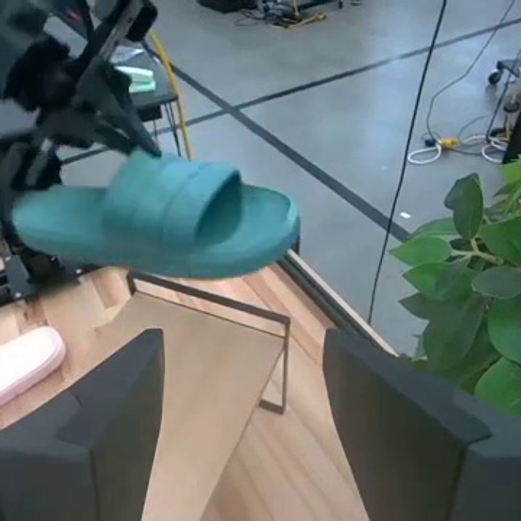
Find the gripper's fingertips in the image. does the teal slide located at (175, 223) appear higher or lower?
In the image, the teal slide located at (175, 223) appears higher than the gripper's fingertips.

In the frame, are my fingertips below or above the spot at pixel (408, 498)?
In the frame, the fingertips are above the spot at pixel (408, 498).

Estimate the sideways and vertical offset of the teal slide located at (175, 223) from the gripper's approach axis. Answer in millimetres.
Move the gripper 31 millimetres left and 29 millimetres down.

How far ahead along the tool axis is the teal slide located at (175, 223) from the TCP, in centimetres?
20.8 centimetres.

